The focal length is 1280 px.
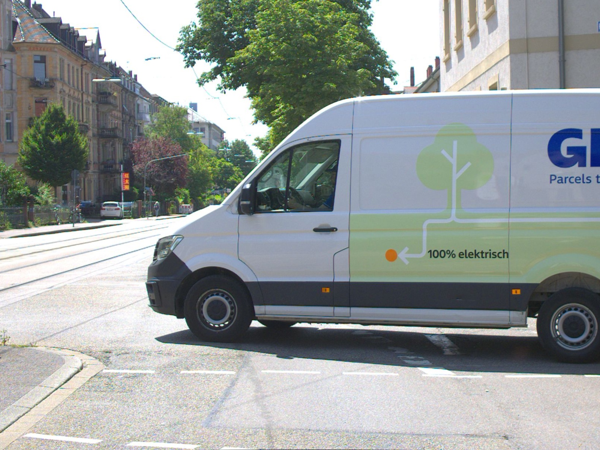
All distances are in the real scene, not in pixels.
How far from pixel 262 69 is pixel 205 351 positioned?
46.7 meters

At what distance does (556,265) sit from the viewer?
11950mm

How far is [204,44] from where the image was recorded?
60923mm

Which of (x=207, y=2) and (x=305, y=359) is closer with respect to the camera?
(x=305, y=359)

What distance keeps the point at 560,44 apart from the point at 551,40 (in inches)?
7.2

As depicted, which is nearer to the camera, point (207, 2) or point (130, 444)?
point (130, 444)

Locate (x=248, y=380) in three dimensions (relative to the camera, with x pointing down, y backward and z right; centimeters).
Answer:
(131, -1090, -44)

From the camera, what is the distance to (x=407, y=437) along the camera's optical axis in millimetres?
8490

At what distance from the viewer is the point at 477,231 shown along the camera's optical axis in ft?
40.1

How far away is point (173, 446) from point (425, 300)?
480 cm

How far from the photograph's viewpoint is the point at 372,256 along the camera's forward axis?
41.3 feet

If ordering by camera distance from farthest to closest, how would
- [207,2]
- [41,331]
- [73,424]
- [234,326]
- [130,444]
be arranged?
[207,2]
[41,331]
[234,326]
[73,424]
[130,444]

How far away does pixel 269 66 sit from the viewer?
188 feet

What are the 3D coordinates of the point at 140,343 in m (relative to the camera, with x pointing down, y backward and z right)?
(1.22, -13.29, -1.65)

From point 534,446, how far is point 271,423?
5.97 feet

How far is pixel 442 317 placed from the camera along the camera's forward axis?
40.6 ft

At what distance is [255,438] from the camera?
8343mm

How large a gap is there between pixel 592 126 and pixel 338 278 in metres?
2.86

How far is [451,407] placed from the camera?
31.6 ft

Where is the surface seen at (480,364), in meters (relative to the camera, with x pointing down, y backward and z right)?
(1.31, -12.15, 1.71)

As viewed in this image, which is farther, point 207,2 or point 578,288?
point 207,2

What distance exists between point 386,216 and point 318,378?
7.37ft

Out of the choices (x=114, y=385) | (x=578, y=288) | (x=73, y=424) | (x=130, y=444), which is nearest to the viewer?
(x=130, y=444)
